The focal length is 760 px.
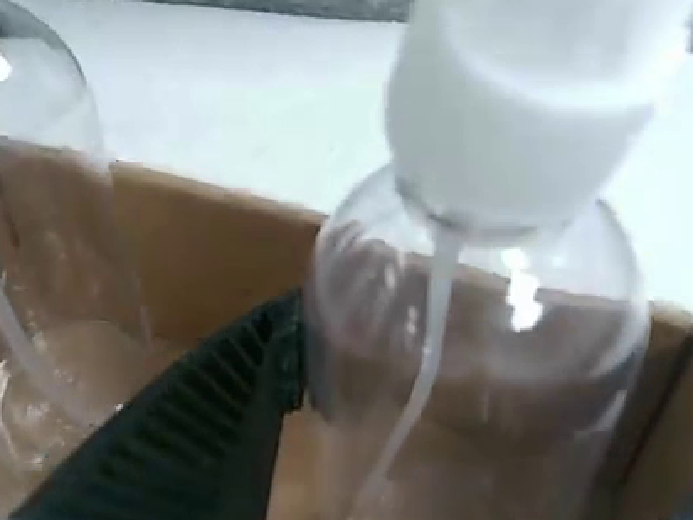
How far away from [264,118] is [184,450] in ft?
0.639

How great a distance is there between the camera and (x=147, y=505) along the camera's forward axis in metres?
0.088

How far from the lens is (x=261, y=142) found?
0.870 feet

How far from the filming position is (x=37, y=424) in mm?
183

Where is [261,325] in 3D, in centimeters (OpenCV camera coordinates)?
(-1.3, 1.0, 12.1)

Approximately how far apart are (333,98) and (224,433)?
0.668 feet

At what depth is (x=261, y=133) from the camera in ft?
0.881

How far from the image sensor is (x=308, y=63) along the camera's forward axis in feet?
0.995

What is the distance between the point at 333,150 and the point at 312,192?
0.024 meters

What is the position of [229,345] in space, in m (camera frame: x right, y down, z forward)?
(-0.017, 0.013, 0.113)

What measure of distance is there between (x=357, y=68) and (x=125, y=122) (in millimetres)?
92

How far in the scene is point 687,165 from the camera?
0.257 m

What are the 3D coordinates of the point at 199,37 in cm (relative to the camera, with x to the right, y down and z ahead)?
(-6.2, -9.3, 31.6)

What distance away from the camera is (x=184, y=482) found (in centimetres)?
9.2

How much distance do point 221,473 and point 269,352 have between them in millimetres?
24

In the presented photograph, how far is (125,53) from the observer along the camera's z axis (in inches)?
12.04

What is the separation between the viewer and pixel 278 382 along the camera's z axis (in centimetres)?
11.6
